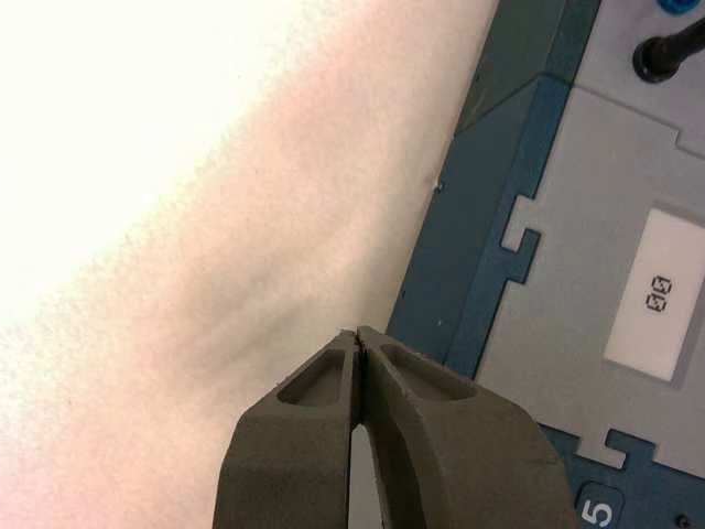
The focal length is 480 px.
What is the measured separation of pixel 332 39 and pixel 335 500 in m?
0.207

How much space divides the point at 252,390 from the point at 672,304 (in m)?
0.162

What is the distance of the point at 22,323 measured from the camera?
19.9 centimetres

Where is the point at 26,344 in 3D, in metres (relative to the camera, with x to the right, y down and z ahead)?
(-0.142, 0.035, 0.199)

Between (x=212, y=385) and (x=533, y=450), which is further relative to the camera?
(x=212, y=385)

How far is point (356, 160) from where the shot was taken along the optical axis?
0.222 m

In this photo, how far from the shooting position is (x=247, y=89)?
215 mm

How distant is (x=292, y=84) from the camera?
0.717ft

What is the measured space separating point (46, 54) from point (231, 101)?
0.083 metres

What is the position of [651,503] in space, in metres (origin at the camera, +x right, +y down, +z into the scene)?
(0.085, 0.069, 0.140)

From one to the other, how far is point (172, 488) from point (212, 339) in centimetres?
6.9

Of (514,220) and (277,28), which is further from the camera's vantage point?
(277,28)

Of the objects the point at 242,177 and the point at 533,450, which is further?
the point at 242,177

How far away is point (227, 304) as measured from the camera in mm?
213

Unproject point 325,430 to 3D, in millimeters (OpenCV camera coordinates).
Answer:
(-5, 27, 78)

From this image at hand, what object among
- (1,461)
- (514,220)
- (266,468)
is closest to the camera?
(266,468)

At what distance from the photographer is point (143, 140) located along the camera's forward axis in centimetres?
20.8

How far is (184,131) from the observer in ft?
0.691

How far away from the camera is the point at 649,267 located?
0.144 m

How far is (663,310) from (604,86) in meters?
0.068

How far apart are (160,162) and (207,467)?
0.456 feet

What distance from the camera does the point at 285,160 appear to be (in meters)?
0.217

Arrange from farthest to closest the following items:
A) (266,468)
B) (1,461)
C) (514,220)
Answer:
1. (1,461)
2. (514,220)
3. (266,468)
